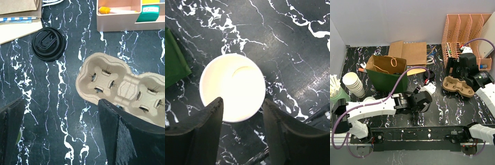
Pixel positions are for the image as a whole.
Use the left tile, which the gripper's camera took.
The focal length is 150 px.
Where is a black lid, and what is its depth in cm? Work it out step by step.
Pixel: (48, 44)
Endpoints: (36, 34), (61, 54)
Span in the image = sqrt((61 - 36)^2 + (54 - 34)^2) = 32 px
Actual span ≈ 8.4 cm
Distance = focal length * actual span / span in the image = 150 * 8.4 / 32 = 39.4 cm
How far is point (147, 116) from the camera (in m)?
0.299
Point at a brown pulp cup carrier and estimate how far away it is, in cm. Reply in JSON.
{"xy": [131, 89], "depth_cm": 29.8}
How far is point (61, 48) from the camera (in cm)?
38.1
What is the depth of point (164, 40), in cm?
35.0
